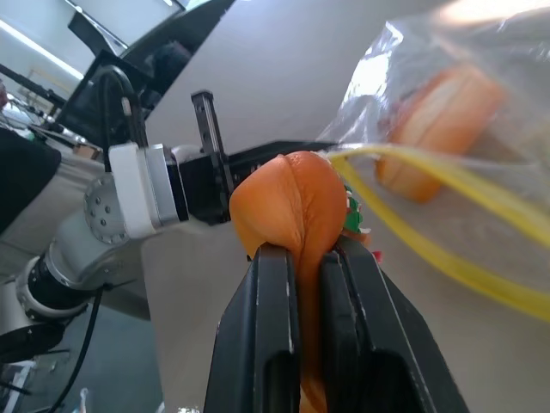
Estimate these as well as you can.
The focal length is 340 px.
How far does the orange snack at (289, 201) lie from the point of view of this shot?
8.1 centimeters

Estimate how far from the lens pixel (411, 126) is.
20.3 centimeters

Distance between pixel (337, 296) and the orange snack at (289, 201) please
2.6 centimeters

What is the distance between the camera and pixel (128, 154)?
18.0 centimeters

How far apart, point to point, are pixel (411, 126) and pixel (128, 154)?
16.3 centimeters

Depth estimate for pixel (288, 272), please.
7.1 centimeters

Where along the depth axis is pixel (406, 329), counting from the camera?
6.1 centimeters

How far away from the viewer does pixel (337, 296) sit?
6.5 centimeters

